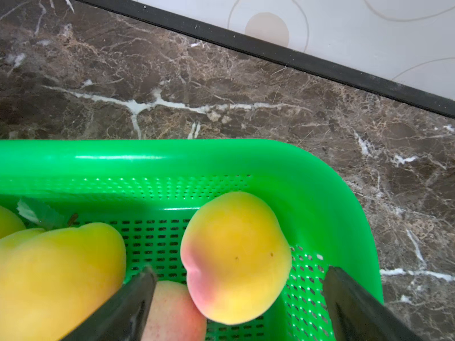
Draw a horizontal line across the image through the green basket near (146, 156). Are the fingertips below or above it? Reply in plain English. In the image, the fingertips are below the green basket near (146, 156).
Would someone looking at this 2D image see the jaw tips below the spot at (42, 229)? Yes.
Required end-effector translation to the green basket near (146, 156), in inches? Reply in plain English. 2.1 in left, 1.9 in up and 1.3 in forward, relative to the hand.
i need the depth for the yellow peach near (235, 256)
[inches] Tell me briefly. Around 4.5 in.
